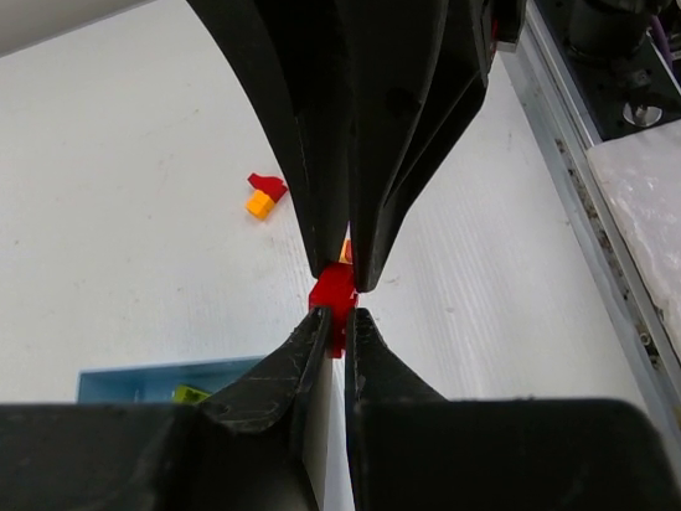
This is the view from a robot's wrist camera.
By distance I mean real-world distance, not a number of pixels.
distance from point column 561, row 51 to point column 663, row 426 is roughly 329 mm
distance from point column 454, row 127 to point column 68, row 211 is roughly 476 mm
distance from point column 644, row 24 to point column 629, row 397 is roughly 303 mm
